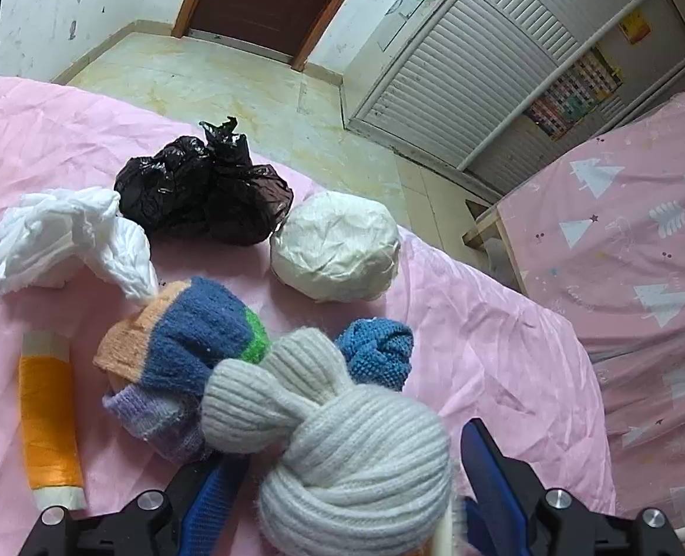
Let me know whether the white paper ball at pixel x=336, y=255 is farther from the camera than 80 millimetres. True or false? true
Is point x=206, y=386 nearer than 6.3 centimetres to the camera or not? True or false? false
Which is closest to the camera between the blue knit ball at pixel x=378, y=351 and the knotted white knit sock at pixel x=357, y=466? knotted white knit sock
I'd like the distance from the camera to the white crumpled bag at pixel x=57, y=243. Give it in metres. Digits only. 0.067
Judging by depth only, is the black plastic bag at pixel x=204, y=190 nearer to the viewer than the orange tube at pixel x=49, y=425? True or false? false
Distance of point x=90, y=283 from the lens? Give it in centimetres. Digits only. 11.3
